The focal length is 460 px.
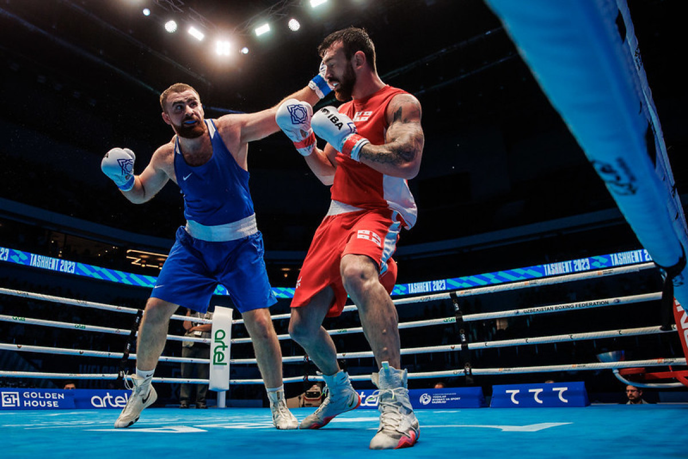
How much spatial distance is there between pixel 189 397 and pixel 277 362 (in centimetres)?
378

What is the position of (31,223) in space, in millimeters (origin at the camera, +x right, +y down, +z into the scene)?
(-9575, -184, 14156)

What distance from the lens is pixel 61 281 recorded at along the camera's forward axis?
15.2 meters

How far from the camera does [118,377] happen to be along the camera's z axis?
4.61 meters

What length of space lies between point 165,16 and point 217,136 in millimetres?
9265

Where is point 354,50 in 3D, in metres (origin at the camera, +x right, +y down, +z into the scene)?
(0.05, -0.85, 2.21)

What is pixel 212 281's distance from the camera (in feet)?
8.78

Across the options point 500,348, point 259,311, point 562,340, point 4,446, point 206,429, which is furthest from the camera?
point 500,348

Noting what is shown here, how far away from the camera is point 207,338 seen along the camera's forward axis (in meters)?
5.61

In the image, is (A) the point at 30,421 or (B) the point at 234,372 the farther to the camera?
(B) the point at 234,372

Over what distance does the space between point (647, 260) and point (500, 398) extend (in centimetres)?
1165

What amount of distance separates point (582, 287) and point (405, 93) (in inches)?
588

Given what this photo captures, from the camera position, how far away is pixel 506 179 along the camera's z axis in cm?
1662

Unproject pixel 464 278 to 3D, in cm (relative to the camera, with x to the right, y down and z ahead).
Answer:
(426, 174, 1641)

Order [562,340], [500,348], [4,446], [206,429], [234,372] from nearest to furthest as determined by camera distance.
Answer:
1. [4,446]
2. [206,429]
3. [562,340]
4. [500,348]
5. [234,372]

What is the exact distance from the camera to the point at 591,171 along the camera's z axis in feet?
48.8

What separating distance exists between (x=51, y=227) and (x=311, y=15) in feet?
34.8

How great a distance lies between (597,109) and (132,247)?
17935 mm

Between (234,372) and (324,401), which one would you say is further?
(234,372)

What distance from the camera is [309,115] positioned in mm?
2051

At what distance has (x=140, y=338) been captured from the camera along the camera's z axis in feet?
8.28

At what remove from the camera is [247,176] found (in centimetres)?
275
